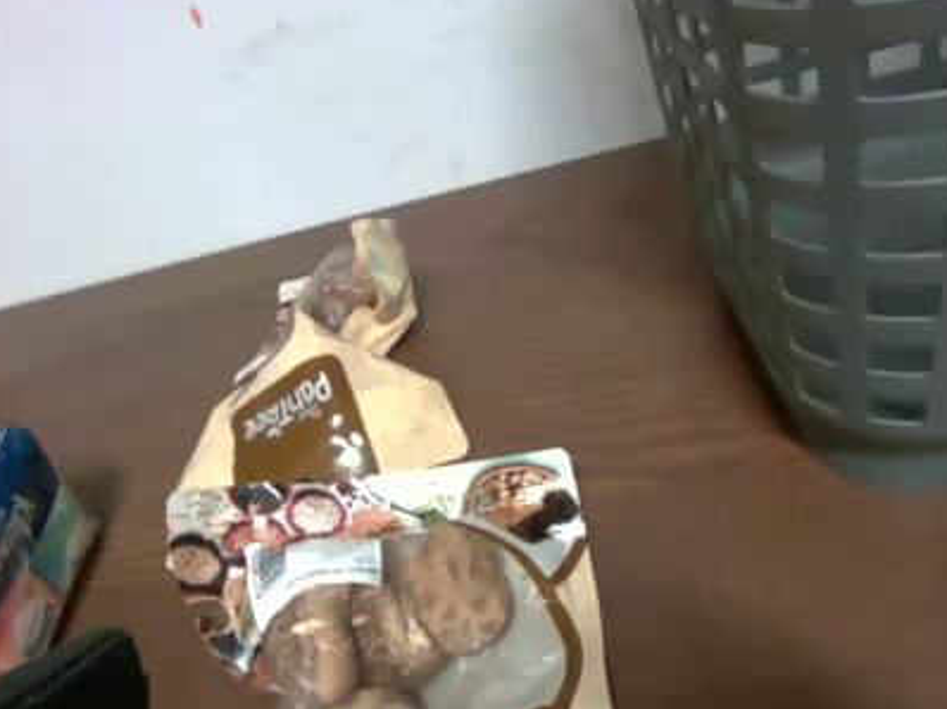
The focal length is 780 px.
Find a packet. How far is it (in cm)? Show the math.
Pixel: (391, 591)
Endpoints: (228, 667), (601, 636)
Size in the image = sqrt((601 - 228)**2 + (667 - 636)**2) = 374 px
Physical size ~ 12.8 cm
Depth = focal length * physical size / size in the image = 780 * 12.8 / 374 = 26.7 cm
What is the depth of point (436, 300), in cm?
49.2
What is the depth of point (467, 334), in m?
0.45
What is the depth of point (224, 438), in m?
0.38
